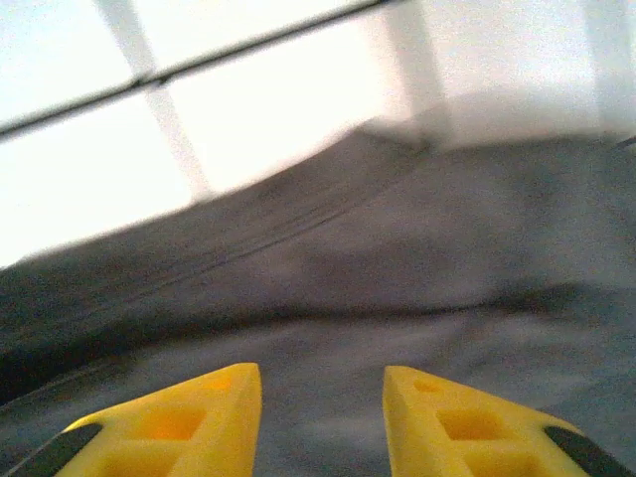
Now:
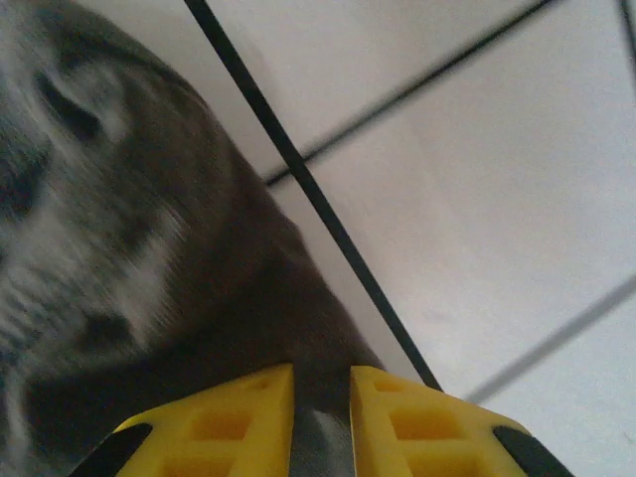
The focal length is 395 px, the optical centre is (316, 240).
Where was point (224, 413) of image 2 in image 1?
on the gripper
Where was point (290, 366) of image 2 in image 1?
on the gripper
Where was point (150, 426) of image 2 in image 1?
on the gripper
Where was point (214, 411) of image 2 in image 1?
on the gripper
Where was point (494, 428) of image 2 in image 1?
on the gripper
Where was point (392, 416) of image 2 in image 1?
on the gripper
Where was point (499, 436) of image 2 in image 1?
on the gripper
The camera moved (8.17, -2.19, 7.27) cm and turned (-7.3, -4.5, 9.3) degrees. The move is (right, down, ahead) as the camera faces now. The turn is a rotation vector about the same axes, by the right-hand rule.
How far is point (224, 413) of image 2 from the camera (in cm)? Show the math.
Match in image 1: it moves with the camera, so can't triangulate
Depth ≈ 7.1 cm
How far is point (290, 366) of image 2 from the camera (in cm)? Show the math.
Match in image 1: it moves with the camera, so can't triangulate
Depth ≈ 8.8 cm
